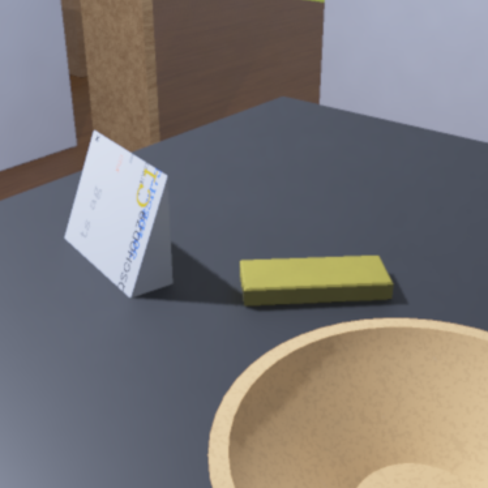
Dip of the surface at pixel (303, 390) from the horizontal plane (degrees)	40°
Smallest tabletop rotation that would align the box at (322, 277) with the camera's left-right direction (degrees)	4°
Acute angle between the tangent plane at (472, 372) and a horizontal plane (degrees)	41°
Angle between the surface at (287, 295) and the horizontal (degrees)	89°
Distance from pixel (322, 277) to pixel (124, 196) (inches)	3.7 inches
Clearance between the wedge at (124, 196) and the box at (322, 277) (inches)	1.2 inches
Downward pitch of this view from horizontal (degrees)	28°
